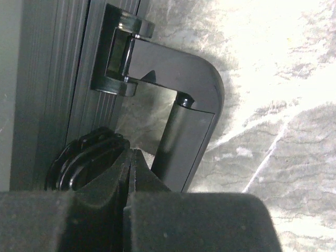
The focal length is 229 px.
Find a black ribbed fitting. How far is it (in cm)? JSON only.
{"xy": [82, 165], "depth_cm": 10.9}
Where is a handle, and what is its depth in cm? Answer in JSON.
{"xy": [187, 110], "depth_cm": 11.7}
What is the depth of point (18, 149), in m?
0.082
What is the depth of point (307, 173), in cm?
12.2
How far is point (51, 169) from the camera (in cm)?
10.5
